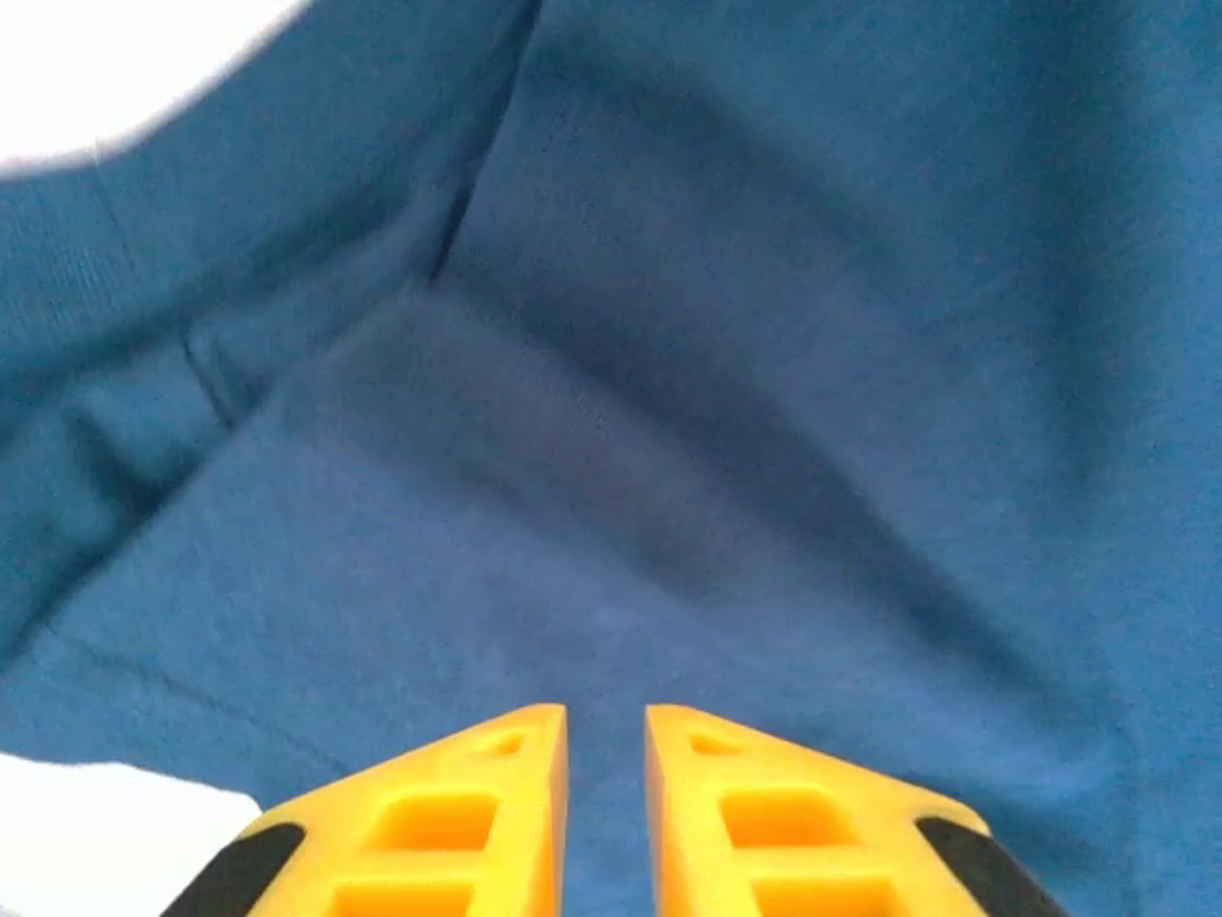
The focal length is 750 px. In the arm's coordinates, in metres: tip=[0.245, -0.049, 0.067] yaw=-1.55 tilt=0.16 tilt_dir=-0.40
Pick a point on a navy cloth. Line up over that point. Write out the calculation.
Navy cloth: at (739, 362)
Where the gripper would land: (587, 575)
Gap right in the picture ≈ 0.027 m
Gap up in the picture ≈ 0.038 m
Picture right, in the arm's axes = (cos(yaw), sin(yaw)) = (cos(-1.55), sin(-1.55)) = (0.021, -1.000)
Picture up, in the arm's axes = (-sin(yaw), cos(yaw)) = (1.000, 0.021)
Move = gap right * picture right + gap up * picture up = 0.027 * (0.021, -1.000) + 0.038 * (1.000, 0.021) = (0.039, -0.026) m
Goal = tip + move = (0.245, -0.049) + (0.039, -0.026) = (0.284, -0.075) m
Distance to move = sqrt(0.039^2 + (-0.026)^2) = 0.047 m
Already lined up (within 0.02 m)? 0.047 >= 0.02, so no
